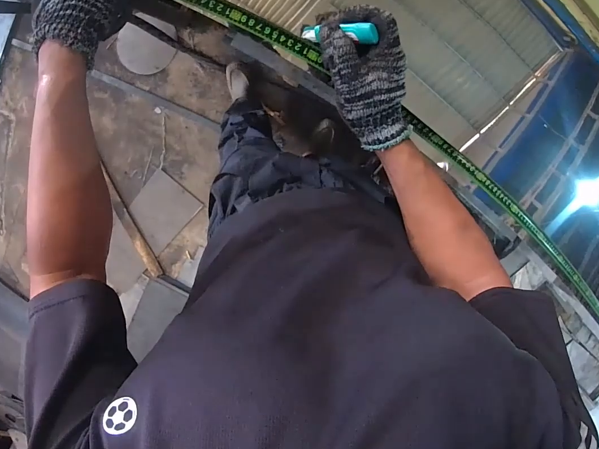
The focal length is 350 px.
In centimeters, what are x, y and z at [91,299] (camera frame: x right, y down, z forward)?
(-16.3, 6.4, 23.6)

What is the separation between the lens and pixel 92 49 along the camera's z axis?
0.234 metres

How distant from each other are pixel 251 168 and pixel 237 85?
731 mm

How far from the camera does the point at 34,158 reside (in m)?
0.243

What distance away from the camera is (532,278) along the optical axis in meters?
1.806

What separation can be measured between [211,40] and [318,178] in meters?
0.908

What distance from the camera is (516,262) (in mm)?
1693

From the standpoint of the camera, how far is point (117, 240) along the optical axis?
150.3cm

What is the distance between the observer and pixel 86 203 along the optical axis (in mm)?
274

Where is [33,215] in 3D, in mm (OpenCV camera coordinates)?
(-241, -3, 248)

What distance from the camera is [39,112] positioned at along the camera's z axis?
0.233m

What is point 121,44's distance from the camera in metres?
1.112

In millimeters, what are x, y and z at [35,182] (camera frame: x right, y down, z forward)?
(-237, -34, 246)

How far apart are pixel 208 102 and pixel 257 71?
9.16 inches

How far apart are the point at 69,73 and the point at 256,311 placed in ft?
0.809

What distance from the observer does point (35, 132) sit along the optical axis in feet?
0.779
